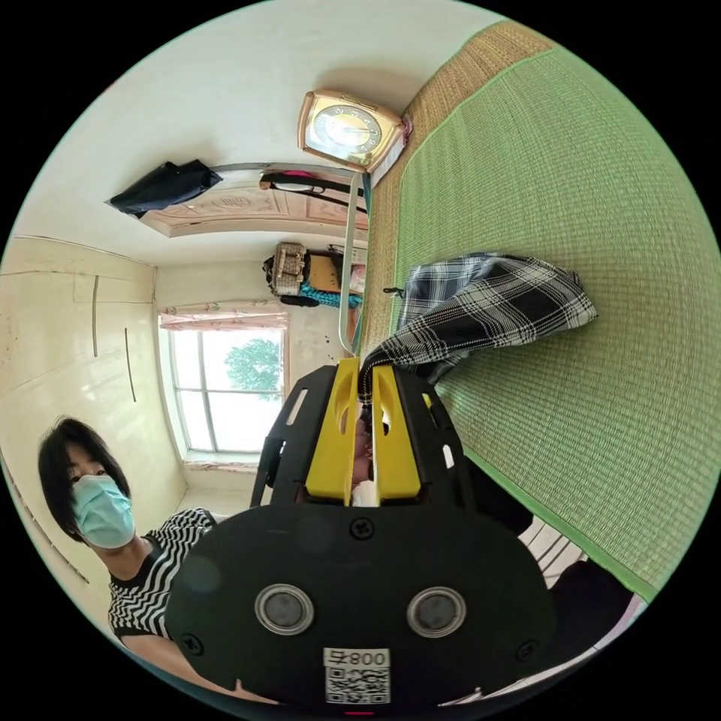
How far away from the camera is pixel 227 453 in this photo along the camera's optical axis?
3.176 m

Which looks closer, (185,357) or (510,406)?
(510,406)

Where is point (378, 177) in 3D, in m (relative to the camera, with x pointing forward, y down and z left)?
(0.629, -0.731, -0.048)

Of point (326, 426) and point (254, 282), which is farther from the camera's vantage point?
point (254, 282)

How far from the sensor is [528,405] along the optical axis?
20.8 cm

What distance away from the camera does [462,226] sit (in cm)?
30.4

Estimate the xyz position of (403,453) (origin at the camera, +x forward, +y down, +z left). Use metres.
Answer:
(0.071, 0.031, -0.013)

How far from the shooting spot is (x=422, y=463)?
0.066 meters

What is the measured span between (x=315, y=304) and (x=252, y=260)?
103.9 centimetres

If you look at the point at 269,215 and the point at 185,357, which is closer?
the point at 269,215

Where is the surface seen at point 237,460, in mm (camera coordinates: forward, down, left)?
(3061, 1629, 2212)

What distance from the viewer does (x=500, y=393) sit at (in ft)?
0.822

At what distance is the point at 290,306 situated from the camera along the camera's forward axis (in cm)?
262.2

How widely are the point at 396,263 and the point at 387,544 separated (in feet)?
2.025

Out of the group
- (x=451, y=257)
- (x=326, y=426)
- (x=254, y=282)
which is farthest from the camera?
(x=254, y=282)

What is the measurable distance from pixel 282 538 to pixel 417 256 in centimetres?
53.4

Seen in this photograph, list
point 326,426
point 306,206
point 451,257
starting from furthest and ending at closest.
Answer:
point 306,206, point 451,257, point 326,426

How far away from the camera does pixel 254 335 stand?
2.711 meters

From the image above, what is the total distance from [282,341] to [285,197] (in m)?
1.932

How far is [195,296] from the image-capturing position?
2210mm

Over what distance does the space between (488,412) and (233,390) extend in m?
3.473

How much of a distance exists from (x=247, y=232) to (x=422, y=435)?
7.113ft

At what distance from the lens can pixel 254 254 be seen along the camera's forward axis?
2110 mm
